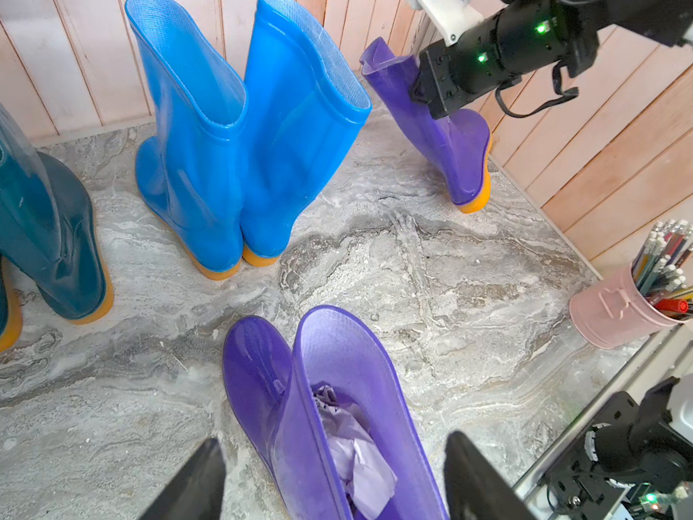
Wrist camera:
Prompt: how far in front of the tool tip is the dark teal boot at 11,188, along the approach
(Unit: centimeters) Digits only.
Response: 15

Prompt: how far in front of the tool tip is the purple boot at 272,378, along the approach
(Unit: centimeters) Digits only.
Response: 21

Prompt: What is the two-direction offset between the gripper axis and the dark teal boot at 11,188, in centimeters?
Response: left by 20, up by 2

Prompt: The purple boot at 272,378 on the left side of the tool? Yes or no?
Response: Yes

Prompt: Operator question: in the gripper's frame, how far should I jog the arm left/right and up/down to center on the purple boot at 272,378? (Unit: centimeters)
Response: left by 7, down by 19

